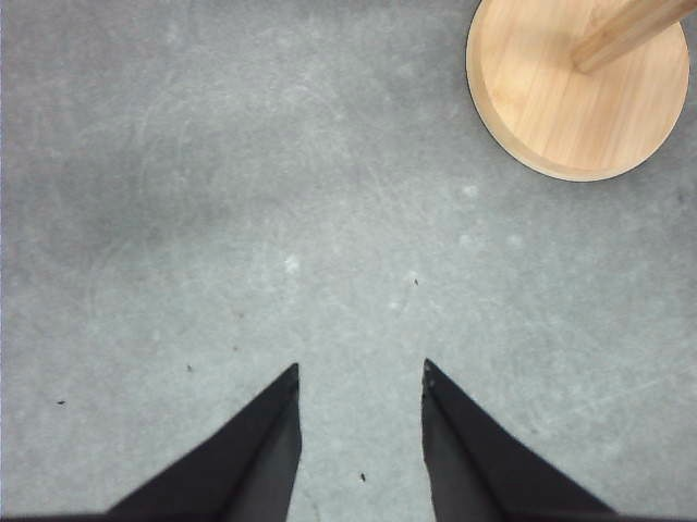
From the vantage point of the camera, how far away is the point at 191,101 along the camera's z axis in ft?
1.006

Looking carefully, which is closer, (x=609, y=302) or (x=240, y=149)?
(x=240, y=149)

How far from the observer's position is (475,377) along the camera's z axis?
0.320m

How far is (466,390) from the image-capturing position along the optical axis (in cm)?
31.9

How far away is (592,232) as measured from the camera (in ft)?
1.098

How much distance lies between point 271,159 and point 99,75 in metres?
0.113

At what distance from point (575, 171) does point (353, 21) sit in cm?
17.5

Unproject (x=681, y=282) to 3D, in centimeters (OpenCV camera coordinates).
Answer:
(21.8, 1.5, 34.1)

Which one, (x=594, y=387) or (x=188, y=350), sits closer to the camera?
(x=188, y=350)

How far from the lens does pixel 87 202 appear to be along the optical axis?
0.971 feet

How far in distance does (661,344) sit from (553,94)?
183 mm

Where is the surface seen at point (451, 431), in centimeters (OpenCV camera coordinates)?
(1.6, 3.2, 9.2)

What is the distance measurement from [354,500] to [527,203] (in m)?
0.220

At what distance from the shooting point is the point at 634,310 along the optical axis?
336 millimetres

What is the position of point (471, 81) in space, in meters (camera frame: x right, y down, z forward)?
(0.071, -0.118, 0.325)

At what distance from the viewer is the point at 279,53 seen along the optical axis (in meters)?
0.315

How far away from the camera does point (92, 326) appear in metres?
0.293

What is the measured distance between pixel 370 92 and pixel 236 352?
185 mm

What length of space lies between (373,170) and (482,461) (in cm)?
25.4

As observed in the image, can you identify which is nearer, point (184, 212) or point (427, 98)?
point (184, 212)

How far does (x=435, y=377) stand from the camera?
115 mm
